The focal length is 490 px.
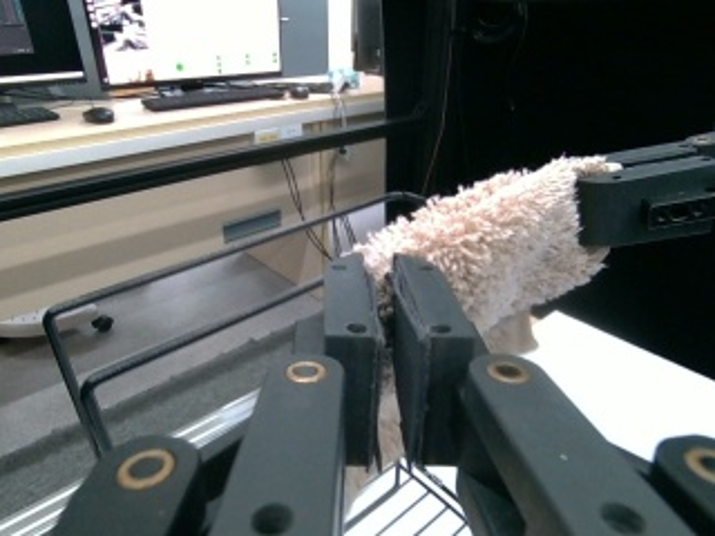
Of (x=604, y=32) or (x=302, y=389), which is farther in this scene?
(x=604, y=32)

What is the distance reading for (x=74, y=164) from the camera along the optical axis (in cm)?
108.1

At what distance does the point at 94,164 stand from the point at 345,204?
0.854 m

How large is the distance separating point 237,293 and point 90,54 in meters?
0.935

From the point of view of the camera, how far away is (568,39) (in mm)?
1254

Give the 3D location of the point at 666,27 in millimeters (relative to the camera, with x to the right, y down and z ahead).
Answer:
(670, -522, 1087)

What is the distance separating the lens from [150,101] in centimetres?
138.0

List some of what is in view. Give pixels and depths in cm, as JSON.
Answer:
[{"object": "towel", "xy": [492, 240], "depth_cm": 14.5}]

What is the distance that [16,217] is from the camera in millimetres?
787

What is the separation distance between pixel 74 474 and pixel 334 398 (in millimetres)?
1354

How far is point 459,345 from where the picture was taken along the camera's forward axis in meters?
0.078

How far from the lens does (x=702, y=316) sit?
1210 millimetres

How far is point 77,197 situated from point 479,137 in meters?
1.107

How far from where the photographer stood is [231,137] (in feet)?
4.387

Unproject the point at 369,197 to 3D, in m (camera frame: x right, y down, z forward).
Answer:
(0.042, -0.261, 1.811)

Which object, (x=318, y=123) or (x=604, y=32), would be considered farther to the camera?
(x=318, y=123)

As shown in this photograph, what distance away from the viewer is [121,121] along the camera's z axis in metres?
1.218

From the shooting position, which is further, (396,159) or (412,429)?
(396,159)
